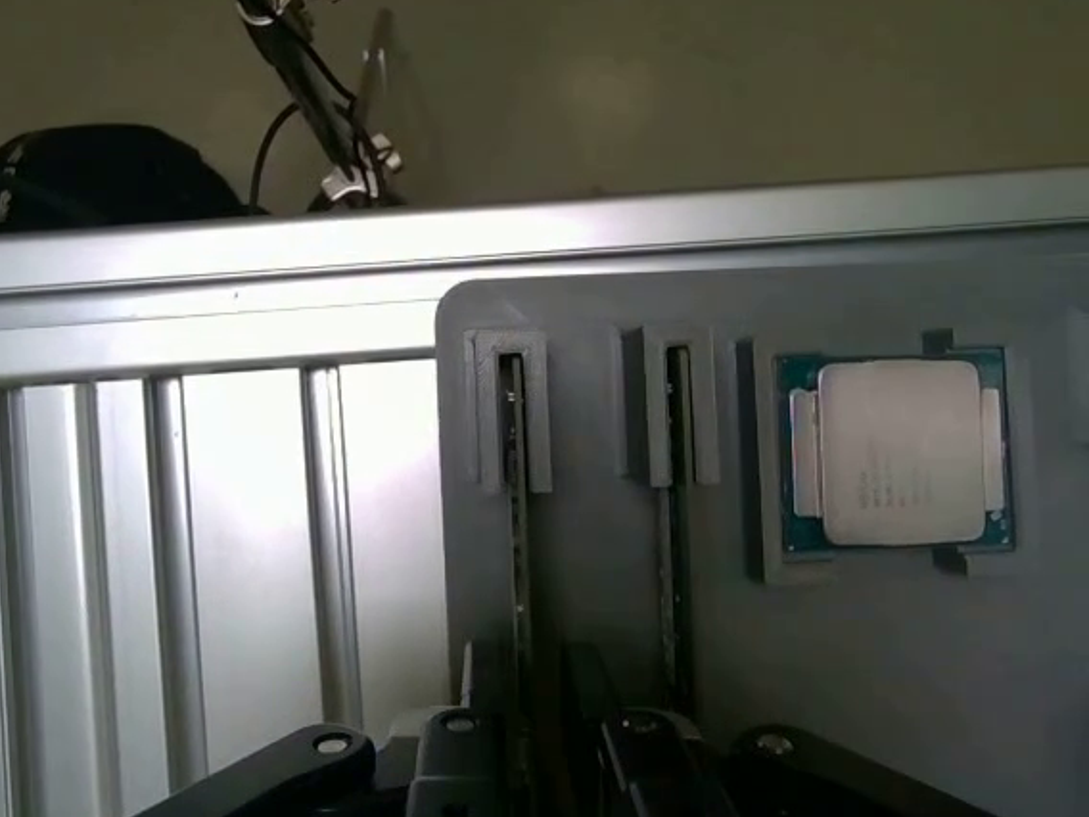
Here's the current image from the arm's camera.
**If I tell someone standing where the camera is to look left of the ram to find the square silver processor, is that correct advice?**
No.

**After a left-right flip of the image, is the square silver processor to the left or right of the ram?**
Left.

